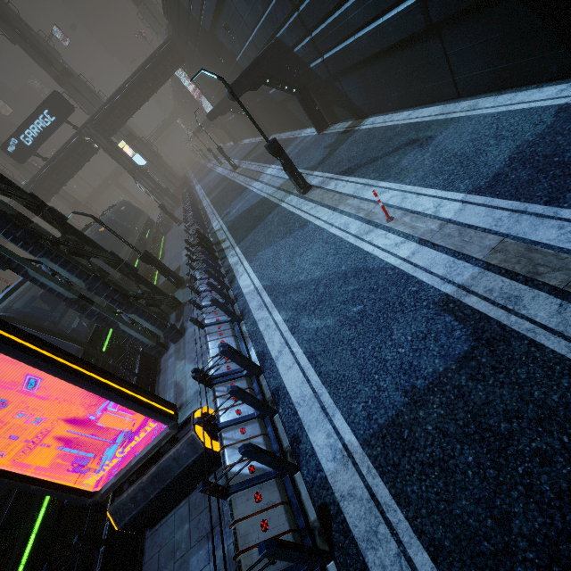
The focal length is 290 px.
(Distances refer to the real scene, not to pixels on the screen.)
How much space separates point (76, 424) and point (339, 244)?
355 inches

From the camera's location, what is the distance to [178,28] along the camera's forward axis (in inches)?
1001

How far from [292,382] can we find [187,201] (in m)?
28.4

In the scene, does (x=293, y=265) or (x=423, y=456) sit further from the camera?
(x=293, y=265)

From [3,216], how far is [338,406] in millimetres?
9928

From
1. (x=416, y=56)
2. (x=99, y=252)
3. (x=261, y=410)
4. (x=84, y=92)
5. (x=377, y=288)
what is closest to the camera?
(x=261, y=410)

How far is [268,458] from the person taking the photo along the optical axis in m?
4.31

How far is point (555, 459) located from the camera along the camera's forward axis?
3.05m

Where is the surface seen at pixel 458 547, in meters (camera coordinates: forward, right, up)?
(3.09, 1.87, -2.83)

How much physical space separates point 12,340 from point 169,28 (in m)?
42.9

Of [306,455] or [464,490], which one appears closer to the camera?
[464,490]

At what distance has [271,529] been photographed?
3.96 meters

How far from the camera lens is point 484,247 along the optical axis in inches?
204

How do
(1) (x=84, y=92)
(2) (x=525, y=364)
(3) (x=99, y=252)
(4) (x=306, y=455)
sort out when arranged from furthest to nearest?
(1) (x=84, y=92)
(3) (x=99, y=252)
(4) (x=306, y=455)
(2) (x=525, y=364)

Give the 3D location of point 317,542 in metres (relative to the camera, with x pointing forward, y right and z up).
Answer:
(3.91, 0.43, -3.52)

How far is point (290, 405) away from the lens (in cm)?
570

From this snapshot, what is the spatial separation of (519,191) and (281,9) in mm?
13140

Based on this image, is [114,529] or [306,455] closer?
[306,455]

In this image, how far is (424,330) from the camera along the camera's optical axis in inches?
193

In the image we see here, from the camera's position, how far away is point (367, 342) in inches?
217

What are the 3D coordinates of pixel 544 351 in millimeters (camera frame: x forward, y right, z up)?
(3689, 3349, -847)

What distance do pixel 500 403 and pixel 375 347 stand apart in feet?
6.62

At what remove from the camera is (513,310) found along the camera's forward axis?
13.9 ft
